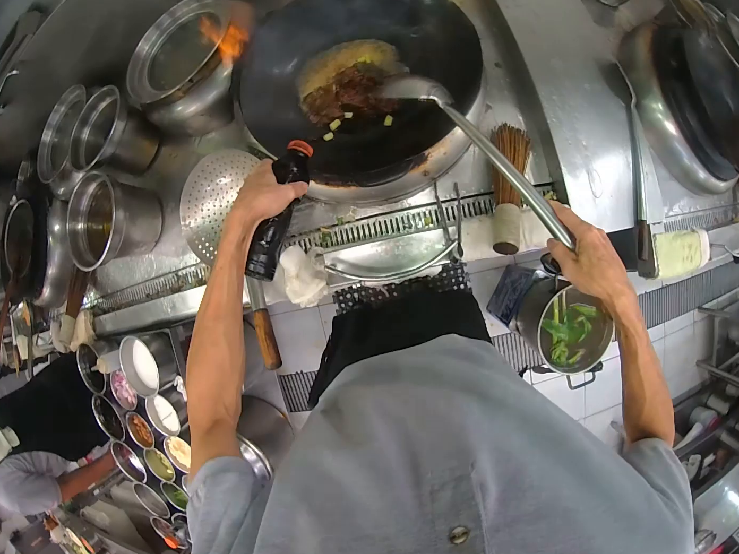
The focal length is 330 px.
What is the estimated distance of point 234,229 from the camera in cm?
35.8

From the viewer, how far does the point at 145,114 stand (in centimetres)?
61.3

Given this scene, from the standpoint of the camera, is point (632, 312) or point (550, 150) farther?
point (550, 150)

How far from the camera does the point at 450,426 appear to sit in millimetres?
263

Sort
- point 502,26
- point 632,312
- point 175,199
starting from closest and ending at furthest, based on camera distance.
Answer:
point 632,312, point 502,26, point 175,199

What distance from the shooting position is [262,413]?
1.359 meters

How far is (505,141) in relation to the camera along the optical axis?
580 millimetres

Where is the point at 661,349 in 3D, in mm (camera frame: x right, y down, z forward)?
(1494, 370, 1142)

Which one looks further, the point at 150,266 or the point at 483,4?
the point at 150,266

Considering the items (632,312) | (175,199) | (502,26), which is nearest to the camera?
(632,312)

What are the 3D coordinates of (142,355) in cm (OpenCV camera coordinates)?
(-55.7, 18.6, 64.0)

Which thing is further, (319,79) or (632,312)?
(319,79)

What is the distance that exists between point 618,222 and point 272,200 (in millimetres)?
673

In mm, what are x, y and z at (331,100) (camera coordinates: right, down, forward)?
(-80, -354, 585)

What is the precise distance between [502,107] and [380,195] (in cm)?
35.1

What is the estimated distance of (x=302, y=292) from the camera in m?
0.595

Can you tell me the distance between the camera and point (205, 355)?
32.0 cm

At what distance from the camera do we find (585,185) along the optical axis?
0.554 m

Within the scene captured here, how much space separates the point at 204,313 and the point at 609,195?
0.761 metres

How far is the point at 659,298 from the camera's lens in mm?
1194

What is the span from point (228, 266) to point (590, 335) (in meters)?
0.945

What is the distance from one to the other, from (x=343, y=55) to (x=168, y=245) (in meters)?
0.635

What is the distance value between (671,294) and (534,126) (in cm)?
146.2
